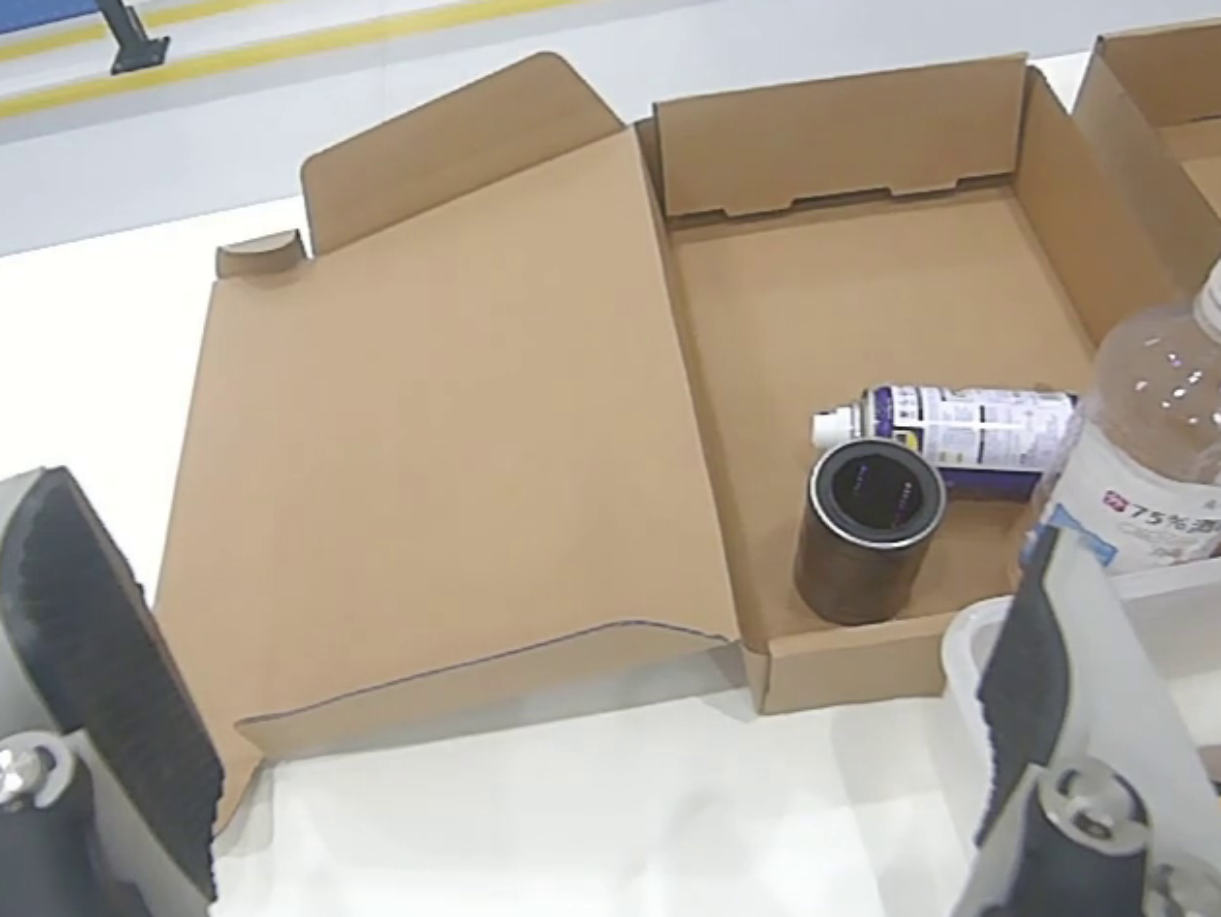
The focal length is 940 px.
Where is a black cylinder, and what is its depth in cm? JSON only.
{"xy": [871, 503], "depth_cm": 37.3}
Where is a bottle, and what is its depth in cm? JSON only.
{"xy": [1198, 402], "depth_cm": 27.7}
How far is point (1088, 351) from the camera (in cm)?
46.5
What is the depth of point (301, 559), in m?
0.434
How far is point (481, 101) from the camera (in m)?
0.500
